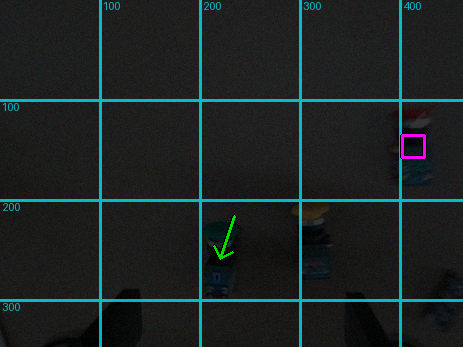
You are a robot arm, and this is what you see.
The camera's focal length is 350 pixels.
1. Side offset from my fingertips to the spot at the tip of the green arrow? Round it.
4 centimetres to the left
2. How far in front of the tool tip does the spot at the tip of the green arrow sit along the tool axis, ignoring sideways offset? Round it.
21 centimetres
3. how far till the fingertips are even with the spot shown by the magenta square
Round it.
19 centimetres
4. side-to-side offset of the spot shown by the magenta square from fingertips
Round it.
16 centimetres to the right
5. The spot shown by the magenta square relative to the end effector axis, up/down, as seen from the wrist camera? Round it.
6 centimetres up
